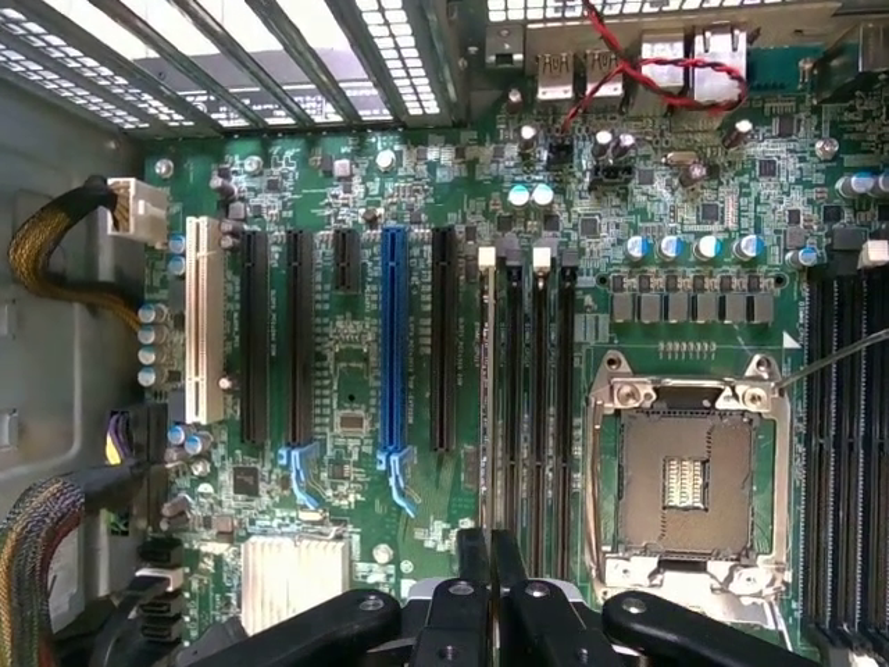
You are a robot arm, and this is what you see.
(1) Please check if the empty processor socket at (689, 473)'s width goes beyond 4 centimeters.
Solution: yes
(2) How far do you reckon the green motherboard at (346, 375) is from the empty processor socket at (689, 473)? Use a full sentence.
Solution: The actual distance between the green motherboard at (346, 375) and the empty processor socket at (689, 473) is close to 14.4 centimeters.
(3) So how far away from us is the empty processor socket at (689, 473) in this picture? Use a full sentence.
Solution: The distance from the camera to the empty processor socket at (689, 473) is 21.4 centimeters.
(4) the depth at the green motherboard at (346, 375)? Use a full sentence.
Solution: Relative to the camera, the green motherboard at (346, 375) sits at a depth of 23.4 centimeters.
